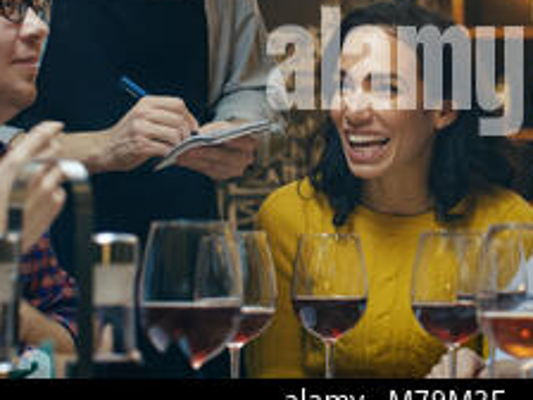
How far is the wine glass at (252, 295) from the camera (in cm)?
135.1
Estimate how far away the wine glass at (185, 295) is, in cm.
120.5
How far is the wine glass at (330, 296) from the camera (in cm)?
142.4
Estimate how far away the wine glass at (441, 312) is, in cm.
135.1
